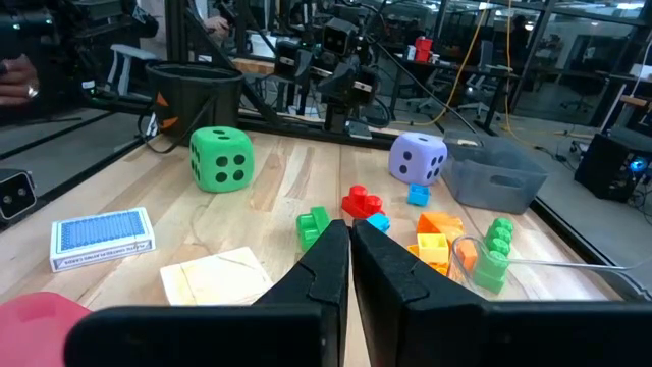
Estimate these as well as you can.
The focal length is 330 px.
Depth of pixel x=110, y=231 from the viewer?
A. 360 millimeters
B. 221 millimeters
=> A.
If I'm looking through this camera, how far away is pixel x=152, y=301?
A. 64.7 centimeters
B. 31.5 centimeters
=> B.
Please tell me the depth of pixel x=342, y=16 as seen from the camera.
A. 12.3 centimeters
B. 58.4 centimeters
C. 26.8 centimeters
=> B.
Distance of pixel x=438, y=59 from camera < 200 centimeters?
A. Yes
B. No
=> B.
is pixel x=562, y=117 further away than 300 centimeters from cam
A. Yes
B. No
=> A.
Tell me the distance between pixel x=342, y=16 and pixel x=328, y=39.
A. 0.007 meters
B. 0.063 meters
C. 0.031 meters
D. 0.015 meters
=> B.
